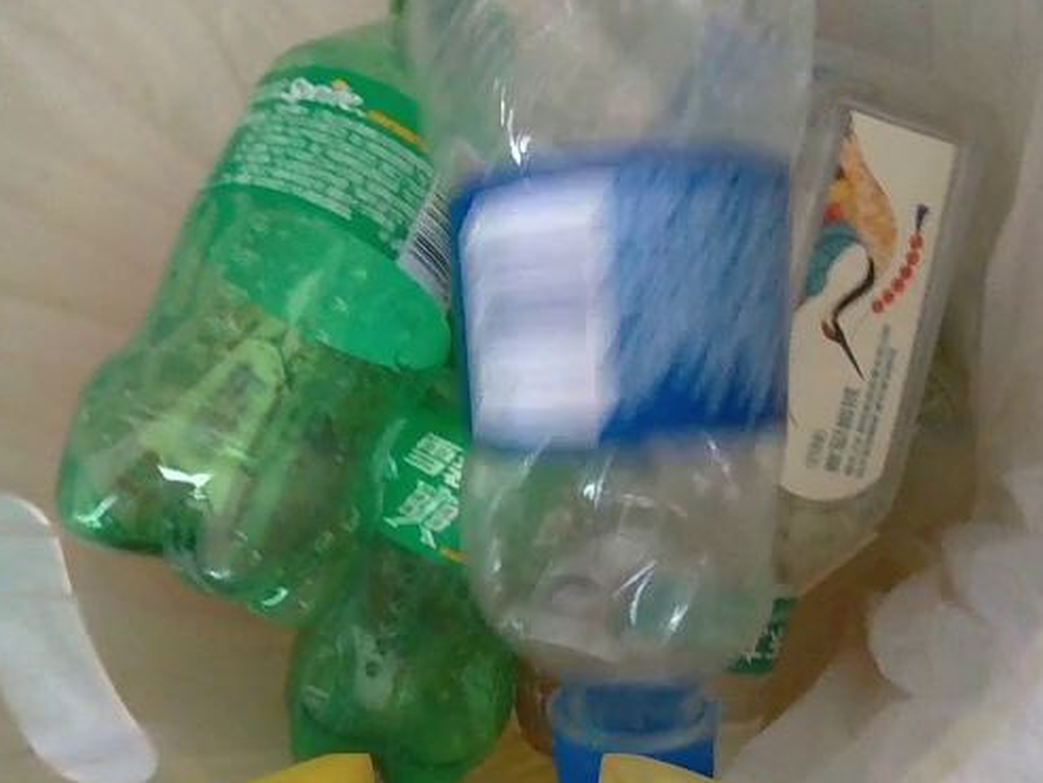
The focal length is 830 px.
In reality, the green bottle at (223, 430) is 2.2 in wide.
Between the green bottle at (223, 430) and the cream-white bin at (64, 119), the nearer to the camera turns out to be the green bottle.
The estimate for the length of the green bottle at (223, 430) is 3.9 in.
